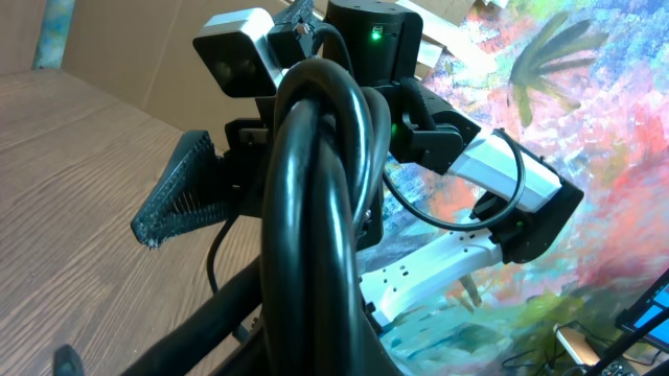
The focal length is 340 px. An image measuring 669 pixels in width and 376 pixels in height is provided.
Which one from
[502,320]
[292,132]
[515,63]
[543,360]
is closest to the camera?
[292,132]

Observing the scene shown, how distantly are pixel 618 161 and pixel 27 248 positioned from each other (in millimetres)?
1356

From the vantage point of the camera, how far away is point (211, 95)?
882mm

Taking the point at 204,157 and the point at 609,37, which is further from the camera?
the point at 609,37

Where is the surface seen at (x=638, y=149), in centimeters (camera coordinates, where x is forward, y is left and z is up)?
(95.9, -86.3, 11.0)

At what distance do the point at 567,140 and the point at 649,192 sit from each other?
340mm

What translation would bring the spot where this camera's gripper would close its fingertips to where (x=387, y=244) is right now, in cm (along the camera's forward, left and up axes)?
(102.3, -17.1, -15.2)

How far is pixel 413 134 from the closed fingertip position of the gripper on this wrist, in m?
0.211

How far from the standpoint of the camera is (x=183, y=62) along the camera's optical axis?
843 mm

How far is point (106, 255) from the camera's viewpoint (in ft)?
1.668

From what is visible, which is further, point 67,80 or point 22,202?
point 67,80

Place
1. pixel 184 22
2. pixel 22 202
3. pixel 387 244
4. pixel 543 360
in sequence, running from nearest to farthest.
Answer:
pixel 22 202
pixel 184 22
pixel 387 244
pixel 543 360

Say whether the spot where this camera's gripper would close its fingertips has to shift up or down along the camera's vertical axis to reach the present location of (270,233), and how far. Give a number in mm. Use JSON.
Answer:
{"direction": "up", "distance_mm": 25}

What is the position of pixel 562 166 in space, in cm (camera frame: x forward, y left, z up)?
(99.1, -66.9, 6.4)

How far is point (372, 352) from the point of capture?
6.2 centimetres

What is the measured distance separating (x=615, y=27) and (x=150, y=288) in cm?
113.7

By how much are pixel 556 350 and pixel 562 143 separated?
854 millimetres

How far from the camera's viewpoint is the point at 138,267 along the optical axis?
520 millimetres

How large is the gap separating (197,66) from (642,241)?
1.463m

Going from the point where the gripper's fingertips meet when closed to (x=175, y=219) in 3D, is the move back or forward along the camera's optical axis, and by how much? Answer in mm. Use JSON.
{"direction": "forward", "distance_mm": 106}

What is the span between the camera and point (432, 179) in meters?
1.009

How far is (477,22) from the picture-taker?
2.672ft

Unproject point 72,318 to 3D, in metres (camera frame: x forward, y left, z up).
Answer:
(0.415, 0.325, -0.160)

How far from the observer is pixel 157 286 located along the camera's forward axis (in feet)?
1.682

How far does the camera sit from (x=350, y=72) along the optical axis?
248 millimetres

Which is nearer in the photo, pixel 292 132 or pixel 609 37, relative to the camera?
pixel 292 132

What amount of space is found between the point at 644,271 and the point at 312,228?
155.9 cm
